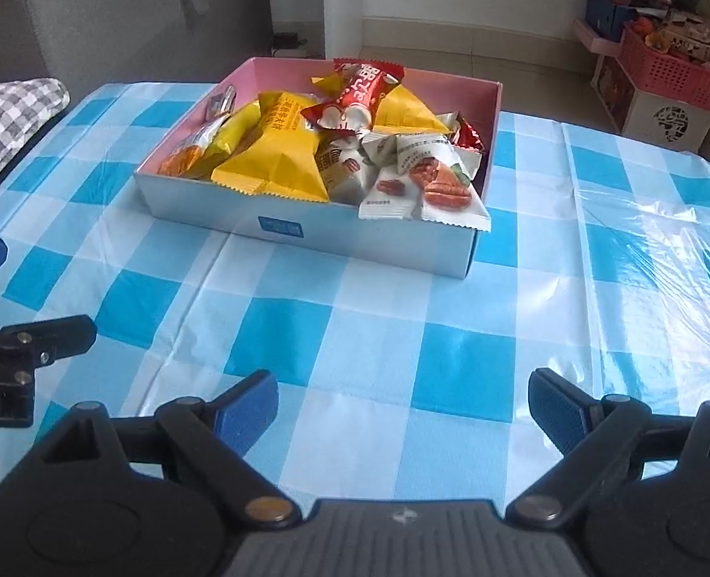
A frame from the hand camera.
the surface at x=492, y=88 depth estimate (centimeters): 36.4
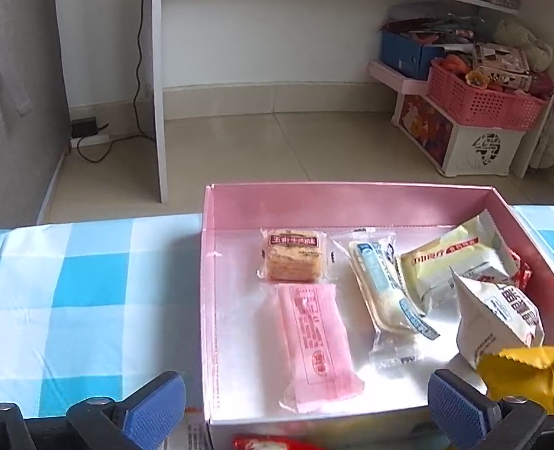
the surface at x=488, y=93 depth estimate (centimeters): 92.4
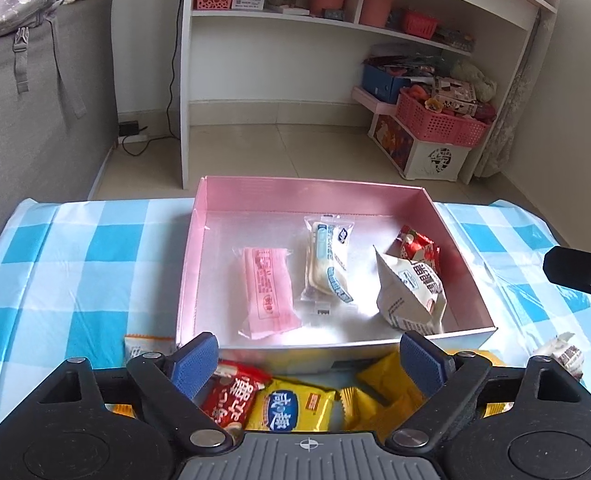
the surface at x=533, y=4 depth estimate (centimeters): 67.2
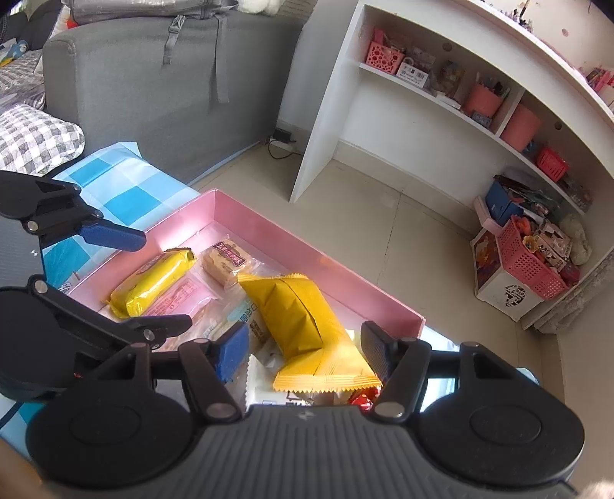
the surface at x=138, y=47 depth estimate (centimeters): 32.1
